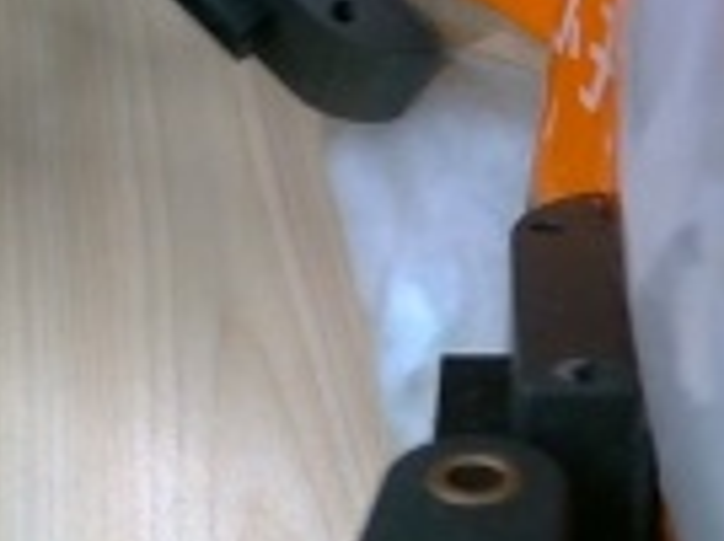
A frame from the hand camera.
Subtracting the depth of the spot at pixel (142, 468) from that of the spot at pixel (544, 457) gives -6.0 inches.
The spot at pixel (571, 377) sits 3.1 inches from the camera.
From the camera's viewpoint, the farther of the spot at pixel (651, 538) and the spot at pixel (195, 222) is the spot at pixel (195, 222).
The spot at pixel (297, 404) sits 8.7 inches from the camera.
